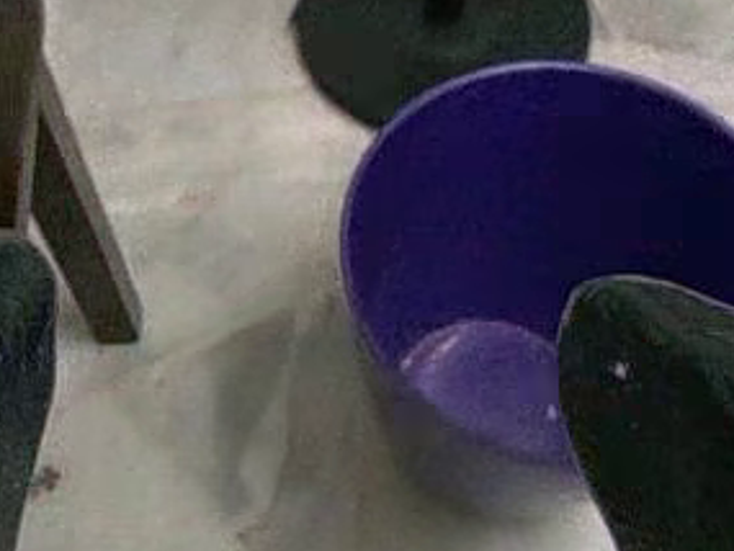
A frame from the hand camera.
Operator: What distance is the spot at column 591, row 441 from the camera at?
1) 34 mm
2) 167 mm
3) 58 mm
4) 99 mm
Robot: 4)
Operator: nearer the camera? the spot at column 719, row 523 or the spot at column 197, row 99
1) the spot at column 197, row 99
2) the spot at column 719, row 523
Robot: 2)
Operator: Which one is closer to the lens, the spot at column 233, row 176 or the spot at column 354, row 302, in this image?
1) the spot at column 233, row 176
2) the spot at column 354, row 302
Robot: 2)
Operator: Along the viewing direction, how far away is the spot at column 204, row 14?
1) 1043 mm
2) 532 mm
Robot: 1)
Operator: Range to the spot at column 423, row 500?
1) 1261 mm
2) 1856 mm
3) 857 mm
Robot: 3)
